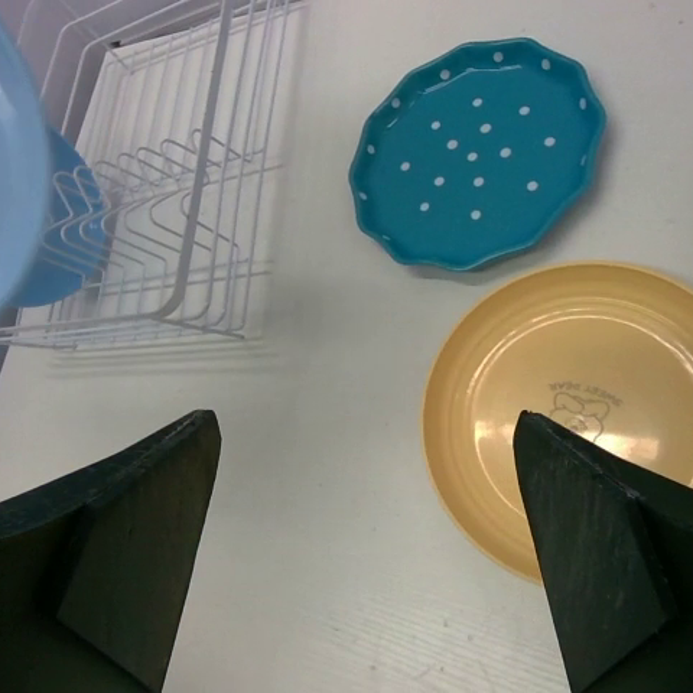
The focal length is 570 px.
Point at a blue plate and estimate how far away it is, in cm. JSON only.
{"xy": [475, 152], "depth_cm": 43.8}
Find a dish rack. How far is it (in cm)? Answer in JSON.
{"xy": [168, 93], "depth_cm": 66.0}
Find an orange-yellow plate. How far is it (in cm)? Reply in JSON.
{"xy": [614, 350], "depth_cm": 35.7}
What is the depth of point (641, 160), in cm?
38.6
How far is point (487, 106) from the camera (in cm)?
44.4
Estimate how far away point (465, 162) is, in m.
0.440
